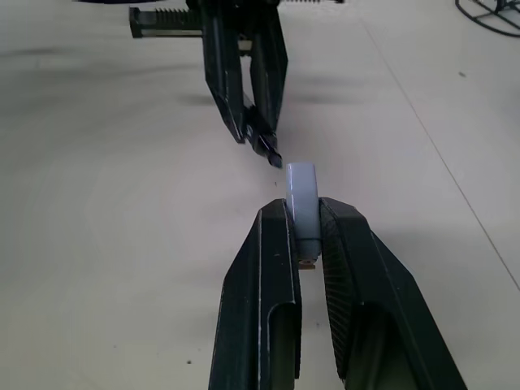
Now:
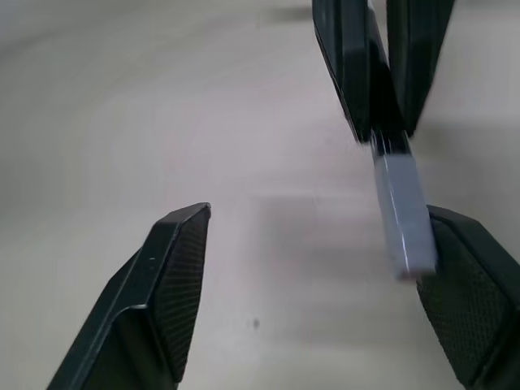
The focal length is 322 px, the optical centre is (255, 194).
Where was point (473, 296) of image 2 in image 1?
on the gripper
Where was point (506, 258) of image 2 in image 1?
on the gripper
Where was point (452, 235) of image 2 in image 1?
on the gripper
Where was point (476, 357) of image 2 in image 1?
on the gripper
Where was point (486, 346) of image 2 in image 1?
on the gripper
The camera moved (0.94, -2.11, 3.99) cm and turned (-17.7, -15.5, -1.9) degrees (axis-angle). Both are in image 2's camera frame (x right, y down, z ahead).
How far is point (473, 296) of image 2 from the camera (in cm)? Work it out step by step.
In image 1: it moves with the camera, so can't triangulate
Depth by eye ~ 6.5 cm
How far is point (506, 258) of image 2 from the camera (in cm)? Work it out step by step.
In image 1: it moves with the camera, so can't triangulate
Depth by eye ~ 6.4 cm
